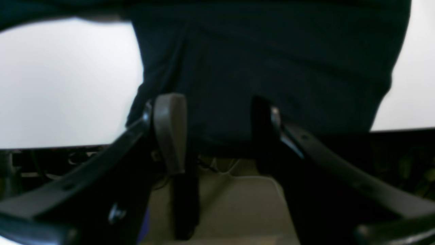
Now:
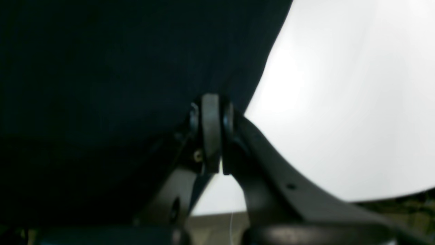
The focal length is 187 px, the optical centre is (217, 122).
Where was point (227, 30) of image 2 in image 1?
out of view
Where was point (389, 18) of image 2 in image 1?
out of view
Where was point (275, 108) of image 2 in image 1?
[428, 33]
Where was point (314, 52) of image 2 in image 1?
out of view
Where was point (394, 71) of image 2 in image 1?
out of view
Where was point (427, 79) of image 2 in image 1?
out of view
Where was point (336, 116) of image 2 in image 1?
out of view
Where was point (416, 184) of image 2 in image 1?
out of view
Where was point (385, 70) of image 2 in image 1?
out of view
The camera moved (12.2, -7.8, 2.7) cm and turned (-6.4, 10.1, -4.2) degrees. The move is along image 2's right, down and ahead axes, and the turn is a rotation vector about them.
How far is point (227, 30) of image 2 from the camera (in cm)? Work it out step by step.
Same point in image 1: out of view, so can't triangulate
Depth by eye ≈ 15.5 cm
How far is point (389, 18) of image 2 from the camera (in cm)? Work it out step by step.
Same point in image 1: out of view, so can't triangulate
Depth by eye ≈ 18.0 cm
